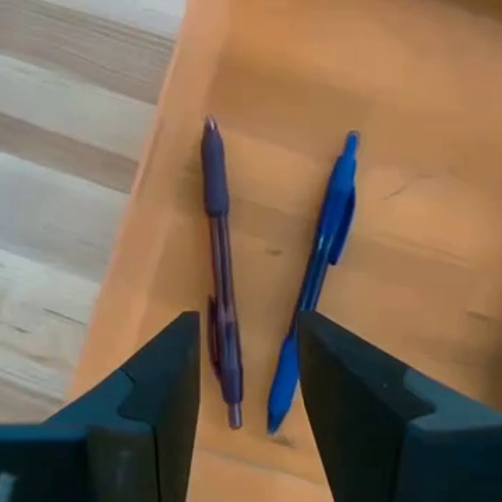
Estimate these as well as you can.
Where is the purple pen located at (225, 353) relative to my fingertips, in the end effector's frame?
4 millimeters left / 62 millimeters down / 85 millimeters forward

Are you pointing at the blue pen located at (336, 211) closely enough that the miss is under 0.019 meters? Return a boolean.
false

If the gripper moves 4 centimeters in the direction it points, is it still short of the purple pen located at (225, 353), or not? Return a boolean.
true

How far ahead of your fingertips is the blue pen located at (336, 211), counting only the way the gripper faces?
107 millimeters

